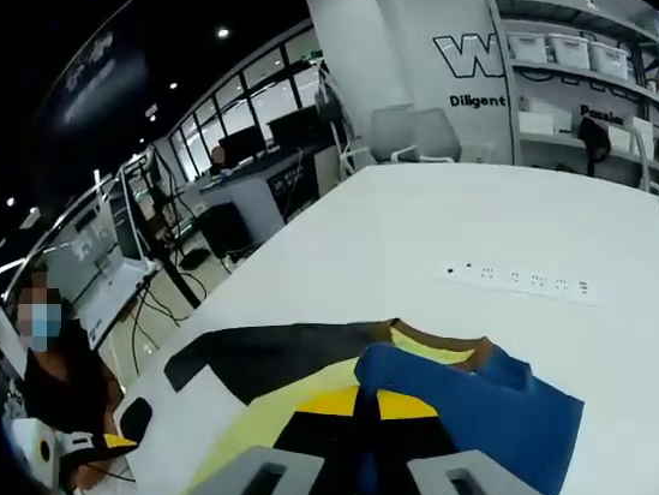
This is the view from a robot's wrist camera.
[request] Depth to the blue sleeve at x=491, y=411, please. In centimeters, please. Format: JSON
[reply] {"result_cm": 15.8}
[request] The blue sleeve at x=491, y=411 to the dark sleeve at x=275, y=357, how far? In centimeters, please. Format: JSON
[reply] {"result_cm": 27.7}
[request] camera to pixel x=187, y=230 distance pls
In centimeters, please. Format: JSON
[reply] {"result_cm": 373.3}
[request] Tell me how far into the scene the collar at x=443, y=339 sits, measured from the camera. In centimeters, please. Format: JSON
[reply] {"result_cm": 26.5}
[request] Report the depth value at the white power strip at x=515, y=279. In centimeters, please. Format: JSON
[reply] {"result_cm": 30.0}
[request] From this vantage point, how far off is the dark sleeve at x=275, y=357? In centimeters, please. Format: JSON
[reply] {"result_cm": 32.4}
